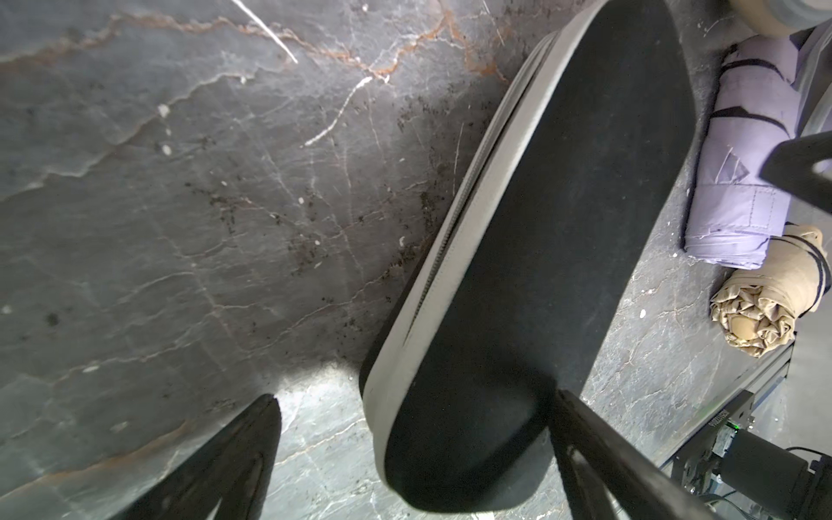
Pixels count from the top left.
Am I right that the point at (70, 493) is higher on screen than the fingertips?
no
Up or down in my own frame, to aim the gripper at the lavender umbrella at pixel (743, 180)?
up
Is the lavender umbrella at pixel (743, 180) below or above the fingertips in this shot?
above
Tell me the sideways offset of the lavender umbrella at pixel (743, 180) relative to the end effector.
right by 234 mm
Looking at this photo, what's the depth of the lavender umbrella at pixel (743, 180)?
207 mm
